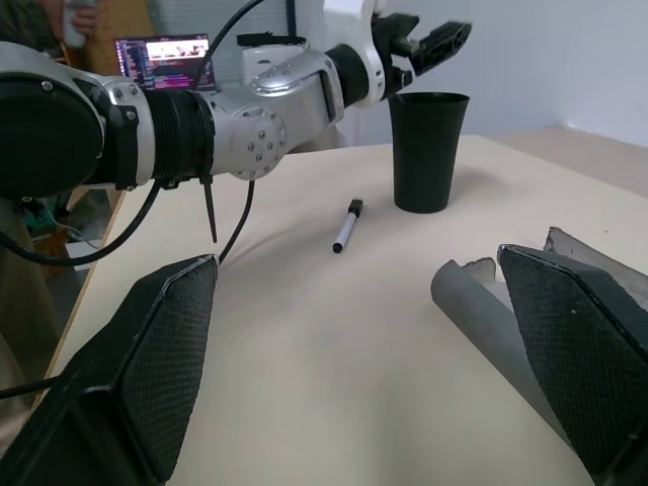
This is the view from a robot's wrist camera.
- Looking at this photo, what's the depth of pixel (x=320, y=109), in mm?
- It's about 311 mm away.
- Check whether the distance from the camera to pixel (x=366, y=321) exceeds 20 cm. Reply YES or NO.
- YES
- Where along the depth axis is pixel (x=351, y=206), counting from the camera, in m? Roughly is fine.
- Roughly 0.44 m.
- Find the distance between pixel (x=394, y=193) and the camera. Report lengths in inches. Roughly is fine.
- Pixel (x=394, y=193) sits about 18 in away.
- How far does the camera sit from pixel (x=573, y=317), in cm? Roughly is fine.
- Estimated at 7 cm.
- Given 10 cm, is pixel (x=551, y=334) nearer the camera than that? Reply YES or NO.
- YES
